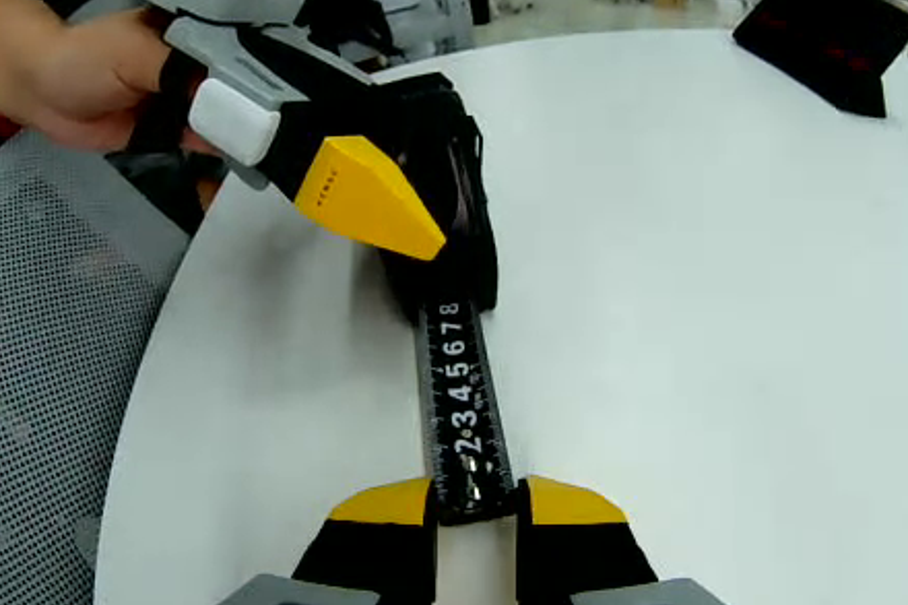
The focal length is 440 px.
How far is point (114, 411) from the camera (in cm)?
17.5
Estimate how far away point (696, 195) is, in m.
0.215
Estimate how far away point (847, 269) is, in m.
0.163
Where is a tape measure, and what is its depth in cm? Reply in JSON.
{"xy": [465, 436], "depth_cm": 12.2}
